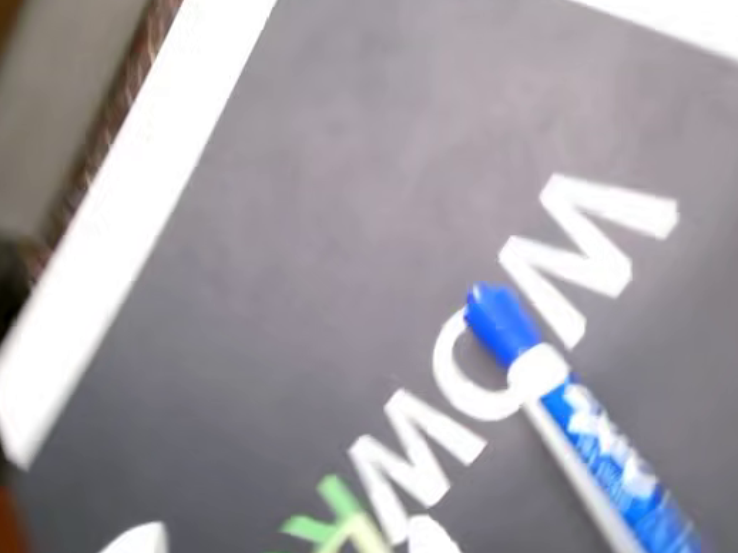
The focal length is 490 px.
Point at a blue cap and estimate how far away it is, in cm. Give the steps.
Position in the image: (497, 318)
Endpoints: (473, 285), (523, 351)
Apparent span = sqrt((523 - 473)**2 + (351 - 285)**2) = 83 px
True span ~ 2.9 cm
Depth = focal length * true span / apparent span = 490 * 2.9 / 83 = 17.1 cm
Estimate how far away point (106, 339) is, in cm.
30.3
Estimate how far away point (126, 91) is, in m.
0.62
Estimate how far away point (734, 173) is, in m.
0.14
